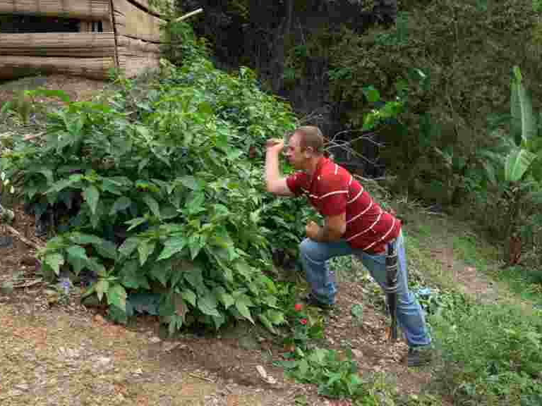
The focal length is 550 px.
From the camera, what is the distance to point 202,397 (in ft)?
9.64

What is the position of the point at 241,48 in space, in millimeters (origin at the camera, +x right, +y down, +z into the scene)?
(-667, -3532, 12713)

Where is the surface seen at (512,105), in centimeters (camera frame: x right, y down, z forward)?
(391, -158, 879)

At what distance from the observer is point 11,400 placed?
2521 millimetres

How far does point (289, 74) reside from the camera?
11650 mm

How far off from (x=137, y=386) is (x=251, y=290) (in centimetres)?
95

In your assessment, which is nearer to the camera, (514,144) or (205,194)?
(205,194)

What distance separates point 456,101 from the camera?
9.58m

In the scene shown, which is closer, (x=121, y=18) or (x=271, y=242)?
(x=271, y=242)

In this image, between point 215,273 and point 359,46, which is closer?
point 215,273

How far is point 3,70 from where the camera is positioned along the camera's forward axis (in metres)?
6.03

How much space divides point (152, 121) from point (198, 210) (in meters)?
0.80

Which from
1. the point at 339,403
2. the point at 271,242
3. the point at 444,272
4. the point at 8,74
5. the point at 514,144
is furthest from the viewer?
the point at 514,144

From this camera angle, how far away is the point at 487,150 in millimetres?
9516

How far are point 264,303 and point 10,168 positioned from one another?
6.17ft

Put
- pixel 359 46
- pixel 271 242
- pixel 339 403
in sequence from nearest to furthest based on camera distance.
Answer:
pixel 339 403
pixel 271 242
pixel 359 46

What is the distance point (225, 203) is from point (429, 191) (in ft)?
25.7

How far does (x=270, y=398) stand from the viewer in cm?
314

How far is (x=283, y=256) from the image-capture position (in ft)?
15.4

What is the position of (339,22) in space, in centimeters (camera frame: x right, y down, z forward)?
(142, -371, 1134)

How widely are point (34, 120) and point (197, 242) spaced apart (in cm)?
247

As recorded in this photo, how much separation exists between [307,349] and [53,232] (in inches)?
73.8

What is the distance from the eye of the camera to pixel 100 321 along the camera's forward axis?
127 inches
